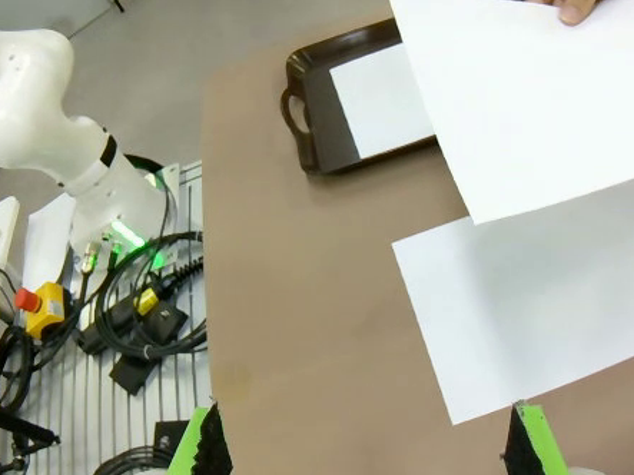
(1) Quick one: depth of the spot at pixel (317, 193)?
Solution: 62.9 centimetres
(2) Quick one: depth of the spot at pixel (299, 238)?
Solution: 60.0 centimetres
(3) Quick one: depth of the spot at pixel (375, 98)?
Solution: 68.7 centimetres
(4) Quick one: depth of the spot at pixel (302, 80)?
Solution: 75.2 centimetres
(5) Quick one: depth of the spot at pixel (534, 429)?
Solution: 10.9 centimetres
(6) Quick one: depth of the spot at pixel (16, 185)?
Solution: 270.8 centimetres
